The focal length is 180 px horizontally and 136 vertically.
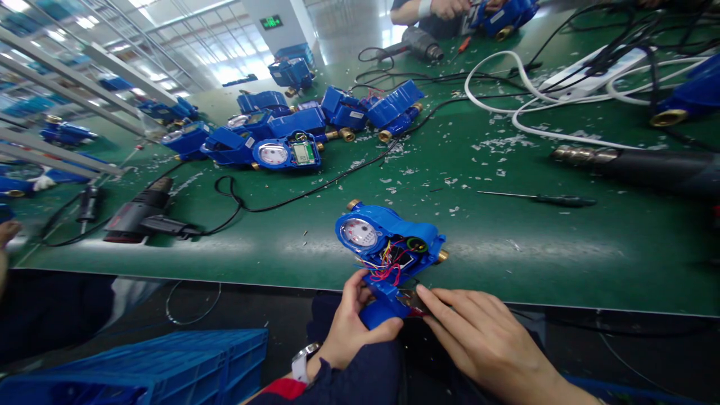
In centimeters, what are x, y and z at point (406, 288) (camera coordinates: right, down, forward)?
(5.8, 13.1, 20.6)

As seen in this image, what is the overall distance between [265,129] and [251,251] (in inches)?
16.73

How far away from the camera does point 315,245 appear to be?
0.348 metres

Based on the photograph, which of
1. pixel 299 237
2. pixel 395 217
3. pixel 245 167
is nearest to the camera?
pixel 395 217

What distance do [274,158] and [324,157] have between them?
13.0 centimetres

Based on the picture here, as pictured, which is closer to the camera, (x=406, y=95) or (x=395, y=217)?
(x=395, y=217)

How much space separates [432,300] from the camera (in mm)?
190

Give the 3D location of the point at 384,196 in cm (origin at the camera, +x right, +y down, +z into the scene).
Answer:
(5.9, -2.5, 37.4)

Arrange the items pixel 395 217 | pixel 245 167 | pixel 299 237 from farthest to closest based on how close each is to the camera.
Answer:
pixel 245 167, pixel 299 237, pixel 395 217

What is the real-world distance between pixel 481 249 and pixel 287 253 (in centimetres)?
35.1

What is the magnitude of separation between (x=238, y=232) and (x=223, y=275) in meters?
0.117

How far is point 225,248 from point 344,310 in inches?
12.97

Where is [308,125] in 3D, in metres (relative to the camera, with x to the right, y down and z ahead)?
(-0.122, -0.263, 0.438)

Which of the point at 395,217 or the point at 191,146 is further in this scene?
the point at 191,146

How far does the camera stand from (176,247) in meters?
0.428

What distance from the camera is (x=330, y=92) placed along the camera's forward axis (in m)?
0.407

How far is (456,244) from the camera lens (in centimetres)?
29.7

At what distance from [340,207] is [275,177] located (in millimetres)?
235

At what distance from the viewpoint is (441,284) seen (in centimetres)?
27.0

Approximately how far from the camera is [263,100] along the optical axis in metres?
0.534

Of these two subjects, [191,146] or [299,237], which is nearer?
[299,237]

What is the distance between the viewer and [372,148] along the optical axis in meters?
0.459

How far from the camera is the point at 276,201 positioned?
435mm
